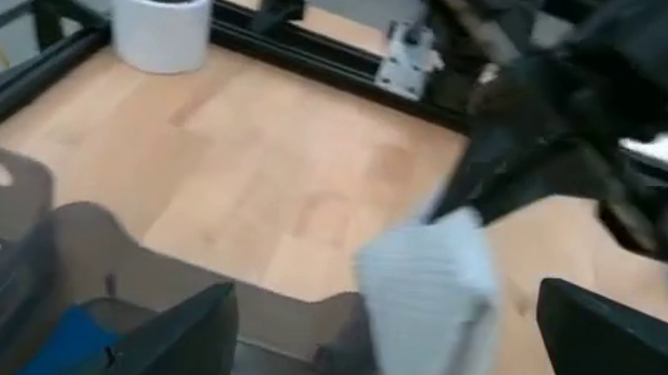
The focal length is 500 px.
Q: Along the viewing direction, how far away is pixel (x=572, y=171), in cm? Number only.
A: 22.8
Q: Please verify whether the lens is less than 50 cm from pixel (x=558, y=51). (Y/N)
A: Y
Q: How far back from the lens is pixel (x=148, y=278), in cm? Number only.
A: 31.0
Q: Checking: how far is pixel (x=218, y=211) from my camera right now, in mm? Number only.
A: 405
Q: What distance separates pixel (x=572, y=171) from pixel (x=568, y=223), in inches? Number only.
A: 12.1
